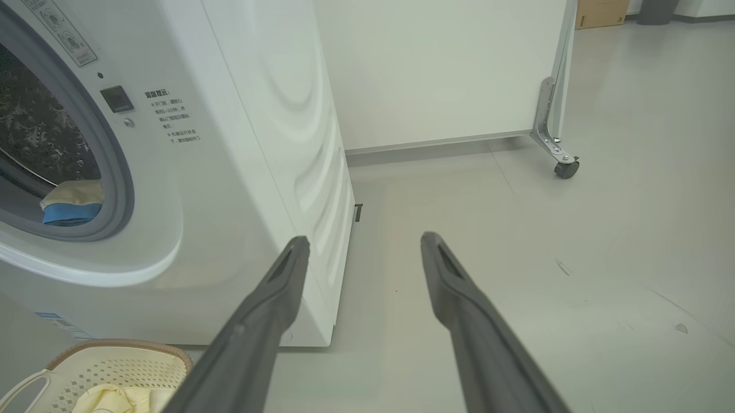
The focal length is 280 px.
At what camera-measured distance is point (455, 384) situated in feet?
1.389

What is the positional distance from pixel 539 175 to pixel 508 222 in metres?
0.201

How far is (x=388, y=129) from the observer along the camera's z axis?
79.4 cm

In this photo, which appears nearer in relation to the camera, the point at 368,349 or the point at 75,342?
the point at 368,349

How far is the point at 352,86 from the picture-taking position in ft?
2.358

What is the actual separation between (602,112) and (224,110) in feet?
3.782

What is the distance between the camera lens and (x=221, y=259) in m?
0.338

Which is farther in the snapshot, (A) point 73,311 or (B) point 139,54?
(A) point 73,311

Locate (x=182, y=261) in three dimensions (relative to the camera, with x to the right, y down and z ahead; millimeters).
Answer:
(-228, 70, 348)

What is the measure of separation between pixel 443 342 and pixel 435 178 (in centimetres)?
47.0

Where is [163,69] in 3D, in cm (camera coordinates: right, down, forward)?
(-15.2, -10.4, 20.6)

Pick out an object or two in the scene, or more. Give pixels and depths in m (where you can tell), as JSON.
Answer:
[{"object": "cardboard box", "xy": [600, 12]}, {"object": "caster", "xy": [565, 169], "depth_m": 0.691}]

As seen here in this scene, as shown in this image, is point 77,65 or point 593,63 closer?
point 77,65

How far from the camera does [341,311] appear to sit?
0.557 m

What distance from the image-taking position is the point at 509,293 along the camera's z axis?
0.518 m

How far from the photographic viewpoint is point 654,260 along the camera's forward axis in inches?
19.81

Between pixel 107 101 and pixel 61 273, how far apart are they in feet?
1.141

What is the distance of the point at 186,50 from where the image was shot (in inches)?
7.93
